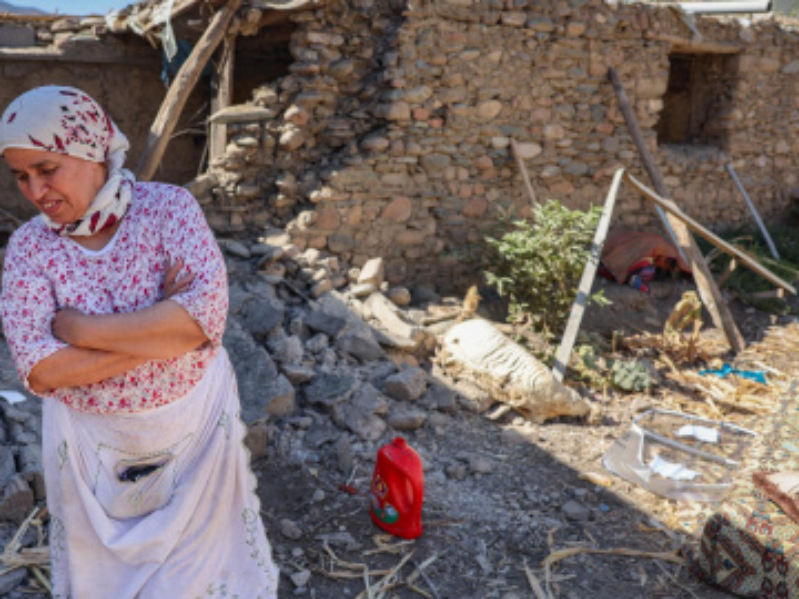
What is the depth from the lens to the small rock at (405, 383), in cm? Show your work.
Edge pixels: (383, 384), (427, 384)
True size parallel to the image plane ≈ 29.1 cm
Size in pixels = 427 - 383 = 44 px
Focal length ≈ 700 px
Distance from the camera = focal length × true size / size in pixels = 700 × 29.1 / 44 = 463.0 cm
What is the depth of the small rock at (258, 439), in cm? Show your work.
Edge pixels: (257, 423), (254, 459)
True size parallel to the image plane ≈ 20.9 cm
Size in pixels = √((257 - 254)² + (459 - 423)²) = 36 px
Distance from the camera = focal length × true size / size in pixels = 700 × 20.9 / 36 = 406.4 cm
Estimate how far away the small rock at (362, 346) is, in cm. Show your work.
Edge pixels: (338, 333), (384, 355)
True size parallel to the image plane ≈ 35.8 cm
Size in pixels = √((384 - 338)² + (355 - 333)²) = 51 px
Distance from the camera = focal length × true size / size in pixels = 700 × 35.8 / 51 = 491.4 cm
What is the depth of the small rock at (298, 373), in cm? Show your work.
Edge pixels: (283, 373), (316, 373)
True size parallel to the image plane ≈ 21.6 cm
Size in pixels = 316 - 283 = 33 px
Distance from the camera = focal length × true size / size in pixels = 700 × 21.6 / 33 = 458.2 cm
